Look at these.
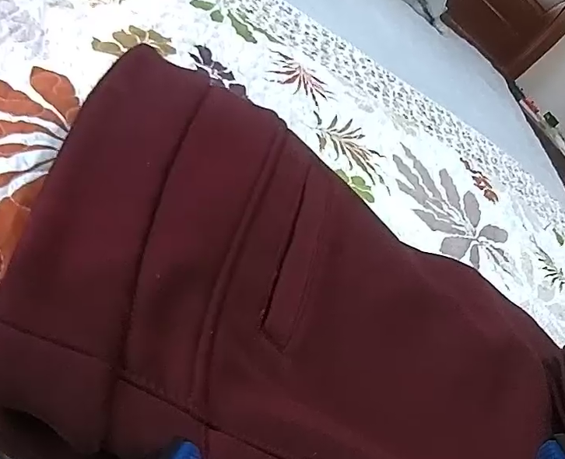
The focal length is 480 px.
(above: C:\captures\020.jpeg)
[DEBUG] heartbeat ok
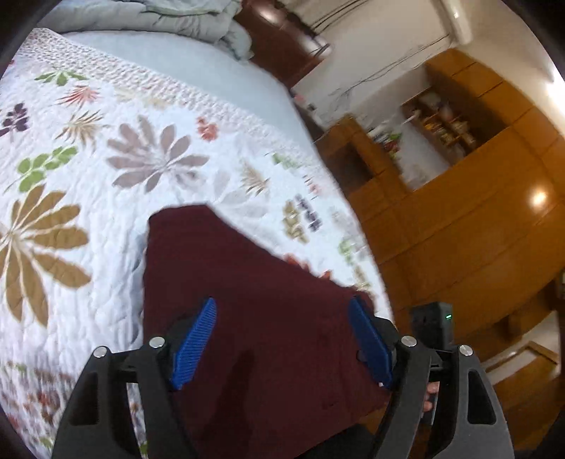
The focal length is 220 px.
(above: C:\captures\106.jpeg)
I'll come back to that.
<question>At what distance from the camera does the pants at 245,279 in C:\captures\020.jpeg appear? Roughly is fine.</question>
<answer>18cm</answer>
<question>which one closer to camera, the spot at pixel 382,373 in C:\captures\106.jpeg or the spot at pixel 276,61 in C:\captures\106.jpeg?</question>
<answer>the spot at pixel 382,373 in C:\captures\106.jpeg</answer>
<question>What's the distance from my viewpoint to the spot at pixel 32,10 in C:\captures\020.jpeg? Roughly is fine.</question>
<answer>27cm</answer>
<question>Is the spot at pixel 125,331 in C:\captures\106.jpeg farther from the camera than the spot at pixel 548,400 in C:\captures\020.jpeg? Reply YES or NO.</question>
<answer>NO</answer>
